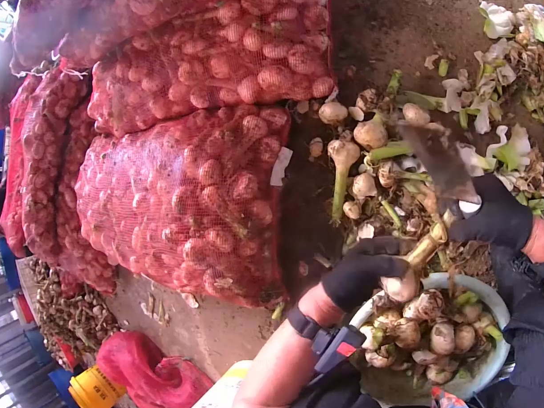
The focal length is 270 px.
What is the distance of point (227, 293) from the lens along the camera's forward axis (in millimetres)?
559

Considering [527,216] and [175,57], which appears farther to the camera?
[175,57]

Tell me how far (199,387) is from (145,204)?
0.671 meters

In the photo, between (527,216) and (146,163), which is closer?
(527,216)

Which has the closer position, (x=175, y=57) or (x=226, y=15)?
(x=226, y=15)

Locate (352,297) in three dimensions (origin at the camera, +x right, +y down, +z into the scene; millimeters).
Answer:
(89, 109, 293)

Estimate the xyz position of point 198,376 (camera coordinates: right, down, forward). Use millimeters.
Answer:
(-300, 591, 802)

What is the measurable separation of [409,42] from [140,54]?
0.592 metres

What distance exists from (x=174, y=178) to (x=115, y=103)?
11.47 inches

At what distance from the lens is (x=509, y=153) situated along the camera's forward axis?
1.141 feet

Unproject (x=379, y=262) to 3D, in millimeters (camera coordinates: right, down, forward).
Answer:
(111, 63, 267)

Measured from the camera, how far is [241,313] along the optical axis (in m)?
0.660

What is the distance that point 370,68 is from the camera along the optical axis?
0.480m

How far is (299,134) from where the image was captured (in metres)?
0.560

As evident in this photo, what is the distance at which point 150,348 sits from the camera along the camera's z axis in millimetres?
863

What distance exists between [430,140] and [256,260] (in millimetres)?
399

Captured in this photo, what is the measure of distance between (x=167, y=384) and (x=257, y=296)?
623 mm

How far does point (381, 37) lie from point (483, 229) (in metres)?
0.457

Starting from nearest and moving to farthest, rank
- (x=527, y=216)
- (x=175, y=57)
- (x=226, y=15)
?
(x=527, y=216)
(x=226, y=15)
(x=175, y=57)

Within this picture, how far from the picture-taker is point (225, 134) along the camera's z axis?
46.9cm

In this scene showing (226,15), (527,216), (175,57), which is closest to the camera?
(527,216)

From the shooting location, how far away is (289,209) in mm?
576

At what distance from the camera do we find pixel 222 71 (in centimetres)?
46.7
